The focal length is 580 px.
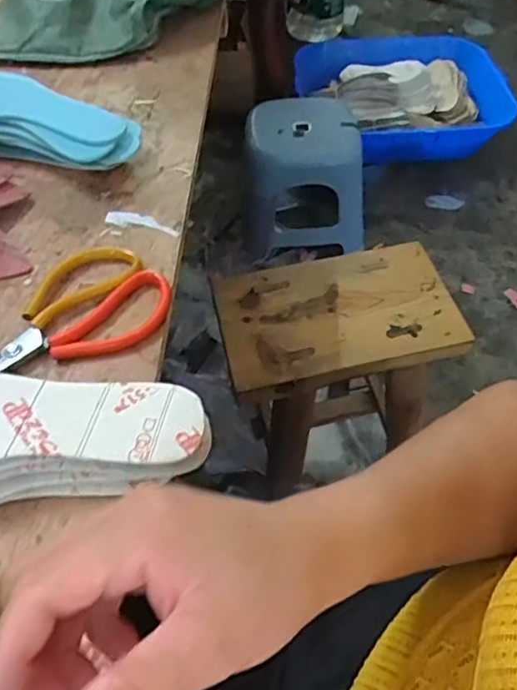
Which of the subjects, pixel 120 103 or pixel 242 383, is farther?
pixel 242 383

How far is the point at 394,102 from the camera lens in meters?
1.596

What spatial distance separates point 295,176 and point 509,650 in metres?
1.170

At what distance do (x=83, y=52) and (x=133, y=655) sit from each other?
69.8 cm

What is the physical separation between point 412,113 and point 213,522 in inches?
63.72

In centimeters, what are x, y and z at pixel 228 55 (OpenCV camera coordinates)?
(-8.5, -80.4, 154.1)

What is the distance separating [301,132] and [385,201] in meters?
0.377

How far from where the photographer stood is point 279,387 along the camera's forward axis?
2.420 feet

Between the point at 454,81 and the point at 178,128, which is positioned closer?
the point at 178,128

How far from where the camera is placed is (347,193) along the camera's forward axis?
131.6 cm

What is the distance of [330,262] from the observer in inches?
32.41

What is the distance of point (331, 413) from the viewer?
1.036 m

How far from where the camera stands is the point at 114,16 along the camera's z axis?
0.740 meters

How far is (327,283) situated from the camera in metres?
0.807

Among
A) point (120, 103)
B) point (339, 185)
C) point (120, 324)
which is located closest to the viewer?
point (120, 324)

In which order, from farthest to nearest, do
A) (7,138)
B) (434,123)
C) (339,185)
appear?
(434,123) → (339,185) → (7,138)

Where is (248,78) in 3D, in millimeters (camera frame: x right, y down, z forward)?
(-30, -768, 1600)

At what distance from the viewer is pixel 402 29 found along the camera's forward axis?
232.3 cm

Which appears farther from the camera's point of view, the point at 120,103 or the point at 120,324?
the point at 120,103

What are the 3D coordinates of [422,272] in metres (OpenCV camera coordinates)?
(0.238, -0.106, 0.824)

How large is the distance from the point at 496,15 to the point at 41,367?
91.48 inches

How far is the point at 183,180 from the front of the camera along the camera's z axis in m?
0.558

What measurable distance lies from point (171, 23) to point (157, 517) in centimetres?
69.5
